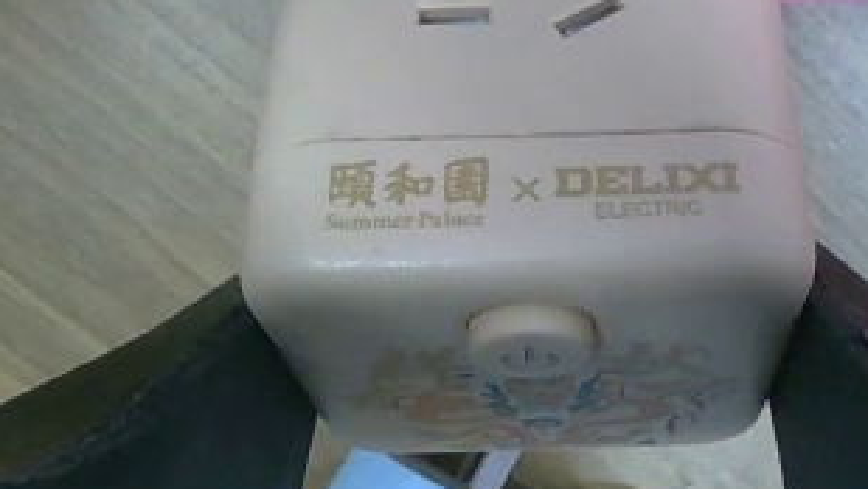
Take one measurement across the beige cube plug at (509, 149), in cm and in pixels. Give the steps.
Real size ≈ 5.4 cm
Edge pixels: (257, 158), (796, 140)
Size in the image = √((796 − 257)² + (158 − 140)²) = 539 px
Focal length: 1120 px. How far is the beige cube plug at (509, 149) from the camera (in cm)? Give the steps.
Distance = focal length × real size ÷ size in the image = 1120 × 5.4 ÷ 539 = 11.2 cm
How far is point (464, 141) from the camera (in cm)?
10.9
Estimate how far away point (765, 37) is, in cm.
11.6
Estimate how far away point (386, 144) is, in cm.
10.9
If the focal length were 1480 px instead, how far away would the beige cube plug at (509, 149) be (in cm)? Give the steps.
Distance = focal length × real size ÷ size in the image = 1480 × 5.4 ÷ 539 = 14.8 cm
